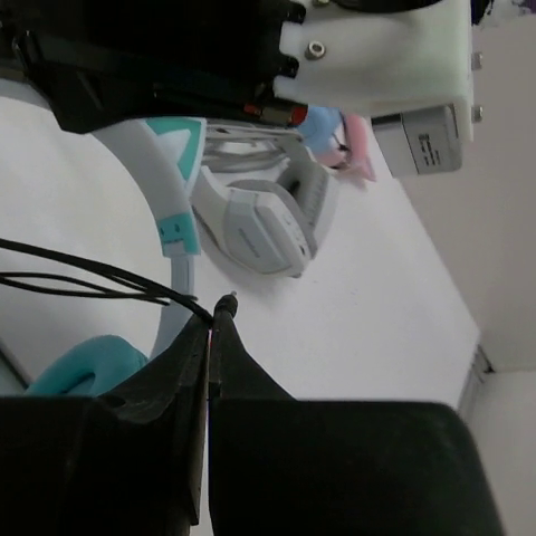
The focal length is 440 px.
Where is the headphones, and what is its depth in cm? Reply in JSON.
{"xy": [269, 226], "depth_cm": 42.0}
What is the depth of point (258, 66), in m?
0.12
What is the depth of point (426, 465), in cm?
3.0
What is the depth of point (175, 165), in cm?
23.0
